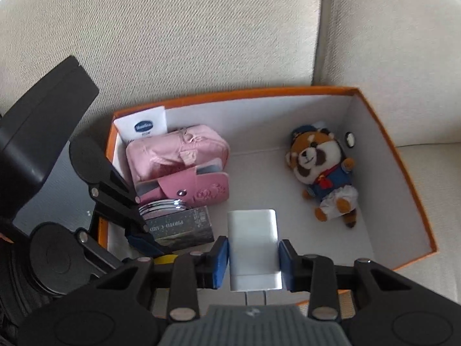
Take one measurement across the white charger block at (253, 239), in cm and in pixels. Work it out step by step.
Real size: about 4.4 cm
Endpoints: (252, 209), (256, 291)
Apparent size = sqrt((256 - 252)^2 + (291 - 209)^2) = 82 px
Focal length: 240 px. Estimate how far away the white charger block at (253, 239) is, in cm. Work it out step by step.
Depth = focal length * real size / apparent size = 240 * 4.4 / 82 = 12.9 cm
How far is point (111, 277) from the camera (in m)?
0.066
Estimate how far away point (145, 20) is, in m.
0.188
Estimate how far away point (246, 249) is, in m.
0.121
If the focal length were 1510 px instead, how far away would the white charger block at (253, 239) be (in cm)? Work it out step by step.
Depth = focal length * real size / apparent size = 1510 * 4.4 / 82 = 81.0 cm
